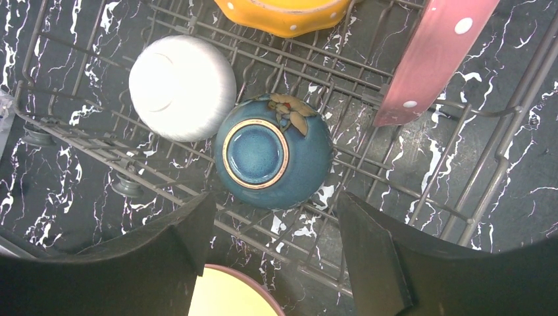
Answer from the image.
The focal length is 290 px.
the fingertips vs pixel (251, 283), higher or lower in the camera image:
higher
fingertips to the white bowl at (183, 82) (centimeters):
18
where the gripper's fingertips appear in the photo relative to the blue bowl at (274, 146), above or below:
below
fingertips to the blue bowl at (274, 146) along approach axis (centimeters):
7
